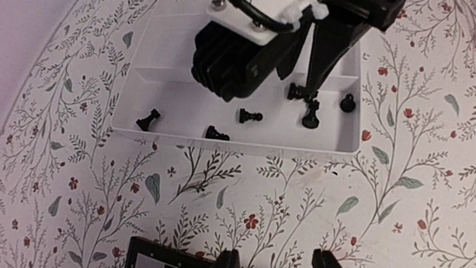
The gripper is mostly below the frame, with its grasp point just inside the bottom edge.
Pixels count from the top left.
**The black pawn located at [309, 121]: still ahead of the fingertips after they advance 13 centimeters in the direction they face? Answer yes or no.**
yes

**am i left of the black chessman located at [143, 123]
Answer yes or no.**
no

**What's the distance between the gripper's fingertips and the white tray located at [161, 83]? (Unit: cm)**
30.3

